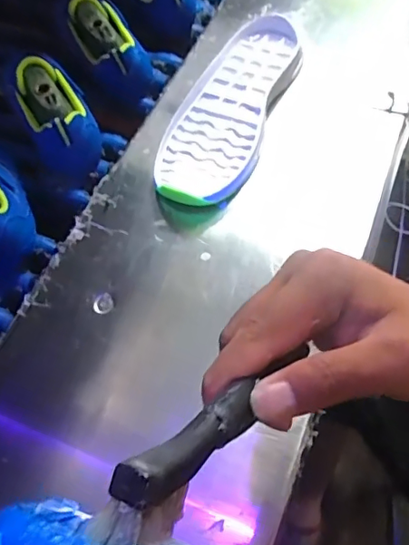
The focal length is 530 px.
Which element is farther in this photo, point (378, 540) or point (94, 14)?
point (378, 540)

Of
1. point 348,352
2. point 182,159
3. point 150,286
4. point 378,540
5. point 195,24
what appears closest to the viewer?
point 348,352

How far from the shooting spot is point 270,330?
232mm

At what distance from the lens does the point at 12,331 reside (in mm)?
427

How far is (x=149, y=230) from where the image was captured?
0.450 meters

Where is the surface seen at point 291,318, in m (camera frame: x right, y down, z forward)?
(0.038, 0.020, 0.233)

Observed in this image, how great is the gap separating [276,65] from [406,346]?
38.8 centimetres

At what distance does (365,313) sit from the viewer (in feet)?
0.769

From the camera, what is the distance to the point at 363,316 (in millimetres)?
234

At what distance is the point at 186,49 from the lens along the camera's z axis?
2.213 feet

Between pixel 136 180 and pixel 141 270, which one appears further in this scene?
pixel 136 180

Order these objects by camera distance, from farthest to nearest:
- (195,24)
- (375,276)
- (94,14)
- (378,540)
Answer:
1. (378,540)
2. (195,24)
3. (94,14)
4. (375,276)

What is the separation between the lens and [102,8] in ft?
1.810

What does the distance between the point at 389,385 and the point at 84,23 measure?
1.590 ft

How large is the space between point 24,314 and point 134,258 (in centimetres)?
9.5

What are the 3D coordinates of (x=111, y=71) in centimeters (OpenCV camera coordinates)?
(-10.0, -21.6, 56.7)

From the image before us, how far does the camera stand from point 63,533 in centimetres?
16.5

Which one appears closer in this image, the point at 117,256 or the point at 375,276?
the point at 375,276

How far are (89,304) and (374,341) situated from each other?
26.4 centimetres

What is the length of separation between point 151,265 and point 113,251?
0.036 m

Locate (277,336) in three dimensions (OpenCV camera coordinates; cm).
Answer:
(3.2, 2.8, 23.2)

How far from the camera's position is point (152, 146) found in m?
0.502

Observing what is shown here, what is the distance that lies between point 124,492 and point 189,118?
402 mm
